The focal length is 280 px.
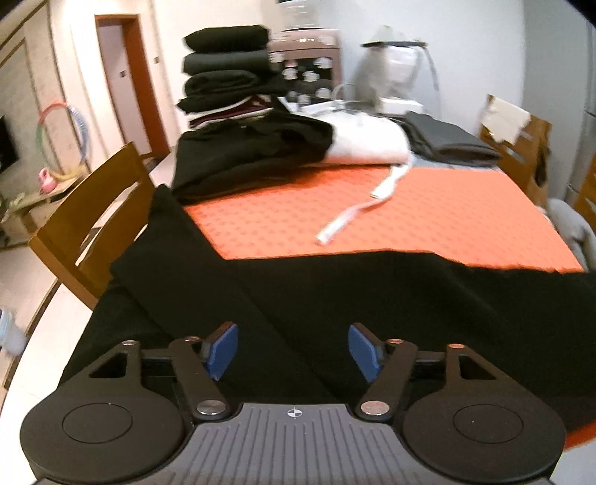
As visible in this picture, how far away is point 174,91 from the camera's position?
1.094m

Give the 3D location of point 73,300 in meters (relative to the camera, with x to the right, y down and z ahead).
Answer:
(-1.464, 0.277, 1.415)

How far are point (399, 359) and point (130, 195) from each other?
708 mm

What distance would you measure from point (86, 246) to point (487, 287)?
68.9cm

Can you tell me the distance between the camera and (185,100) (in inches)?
21.66

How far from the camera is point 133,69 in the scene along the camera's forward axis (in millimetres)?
2497

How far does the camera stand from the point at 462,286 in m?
0.260

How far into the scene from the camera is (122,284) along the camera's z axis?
346mm

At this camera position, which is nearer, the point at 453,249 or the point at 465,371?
the point at 465,371

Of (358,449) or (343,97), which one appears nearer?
(358,449)

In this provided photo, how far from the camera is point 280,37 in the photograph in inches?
30.33

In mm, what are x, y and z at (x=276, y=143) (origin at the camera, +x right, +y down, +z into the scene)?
(-32, -205, 466)

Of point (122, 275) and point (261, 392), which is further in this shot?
point (122, 275)

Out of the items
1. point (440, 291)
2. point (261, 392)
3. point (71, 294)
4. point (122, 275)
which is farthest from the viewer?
point (71, 294)

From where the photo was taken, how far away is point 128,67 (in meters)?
2.471

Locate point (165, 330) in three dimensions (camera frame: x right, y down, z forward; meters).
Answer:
(-0.144, 0.080, 0.283)

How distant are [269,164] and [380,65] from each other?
64.0 cm

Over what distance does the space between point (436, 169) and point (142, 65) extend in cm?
369.5

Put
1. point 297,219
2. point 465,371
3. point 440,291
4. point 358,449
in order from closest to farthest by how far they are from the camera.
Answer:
point 358,449 → point 465,371 → point 440,291 → point 297,219

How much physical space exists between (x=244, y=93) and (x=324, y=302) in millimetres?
506

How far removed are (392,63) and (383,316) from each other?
0.834m

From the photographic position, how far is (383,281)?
293mm

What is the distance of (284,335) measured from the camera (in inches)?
10.61
